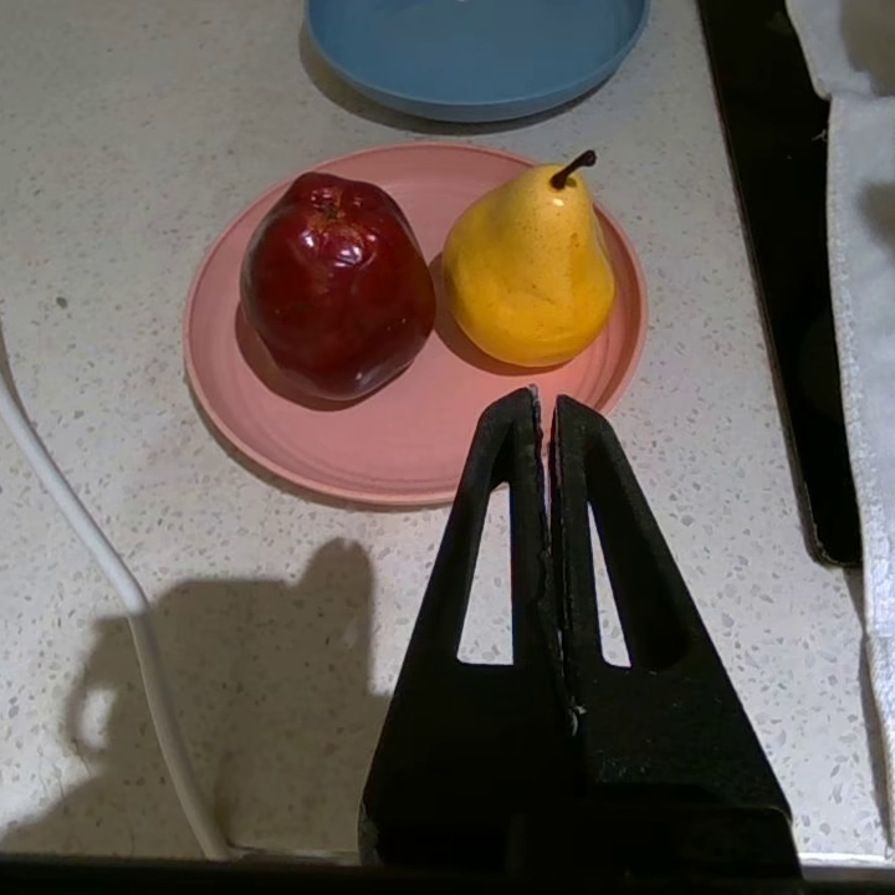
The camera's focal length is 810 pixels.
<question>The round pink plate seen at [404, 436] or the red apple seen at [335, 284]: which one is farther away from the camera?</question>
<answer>I think the round pink plate.</answer>
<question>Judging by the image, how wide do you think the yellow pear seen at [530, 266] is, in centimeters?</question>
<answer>6.8cm</answer>
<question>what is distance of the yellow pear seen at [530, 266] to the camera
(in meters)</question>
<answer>About 0.314m.</answer>
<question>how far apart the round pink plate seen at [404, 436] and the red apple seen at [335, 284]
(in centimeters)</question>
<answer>Just about 7.7cm.</answer>
